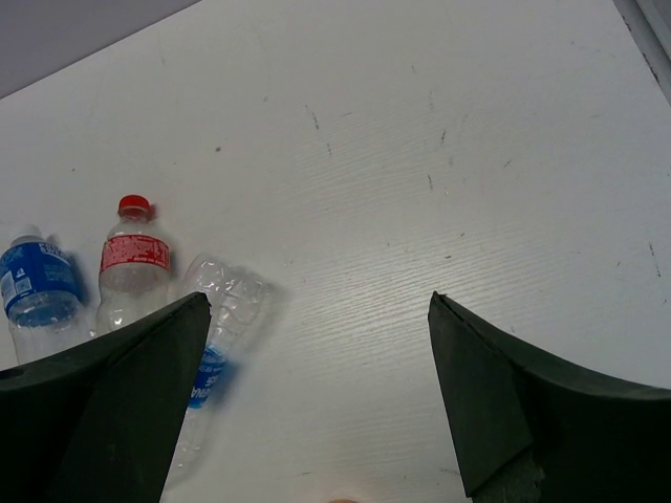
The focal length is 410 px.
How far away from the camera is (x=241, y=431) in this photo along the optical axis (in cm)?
35.5

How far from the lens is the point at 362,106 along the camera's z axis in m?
0.396

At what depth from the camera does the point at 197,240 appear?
41.8 centimetres

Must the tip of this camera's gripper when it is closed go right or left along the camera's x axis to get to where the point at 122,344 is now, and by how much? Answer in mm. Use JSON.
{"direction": "left", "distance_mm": 43}

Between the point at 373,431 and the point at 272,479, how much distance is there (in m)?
0.096

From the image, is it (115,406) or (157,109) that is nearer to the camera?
(115,406)

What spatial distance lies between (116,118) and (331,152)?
293mm

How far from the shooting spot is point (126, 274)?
371 mm

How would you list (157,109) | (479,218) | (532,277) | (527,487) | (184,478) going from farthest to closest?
(157,109)
(184,478)
(479,218)
(532,277)
(527,487)

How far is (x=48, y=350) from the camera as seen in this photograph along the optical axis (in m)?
0.441

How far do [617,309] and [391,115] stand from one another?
244 millimetres

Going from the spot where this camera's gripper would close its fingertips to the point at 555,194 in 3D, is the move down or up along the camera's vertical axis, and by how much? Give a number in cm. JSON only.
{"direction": "up", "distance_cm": 6.7}

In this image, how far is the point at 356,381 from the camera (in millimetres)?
335

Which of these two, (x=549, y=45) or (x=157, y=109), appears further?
(x=157, y=109)

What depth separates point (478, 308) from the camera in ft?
1.046

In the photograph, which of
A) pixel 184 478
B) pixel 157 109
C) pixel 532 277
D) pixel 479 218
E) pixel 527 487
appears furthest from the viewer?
pixel 157 109

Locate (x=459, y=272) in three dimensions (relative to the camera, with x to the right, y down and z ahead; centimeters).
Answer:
(10.0, 1.2, 33.0)

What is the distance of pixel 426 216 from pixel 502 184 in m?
0.067

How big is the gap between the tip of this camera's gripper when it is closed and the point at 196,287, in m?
0.211

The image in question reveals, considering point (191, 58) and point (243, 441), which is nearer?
point (243, 441)

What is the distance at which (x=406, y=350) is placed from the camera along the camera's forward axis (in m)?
0.328

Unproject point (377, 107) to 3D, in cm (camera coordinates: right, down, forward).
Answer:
(4.0, -14.3, 39.0)

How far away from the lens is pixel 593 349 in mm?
288

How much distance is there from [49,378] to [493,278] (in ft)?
0.998

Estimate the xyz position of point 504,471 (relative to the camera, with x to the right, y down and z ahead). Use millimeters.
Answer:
(35, 45, 85)

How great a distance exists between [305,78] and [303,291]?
0.224m

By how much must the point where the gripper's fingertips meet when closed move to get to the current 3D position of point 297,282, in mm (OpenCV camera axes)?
(-29, 6, 223)
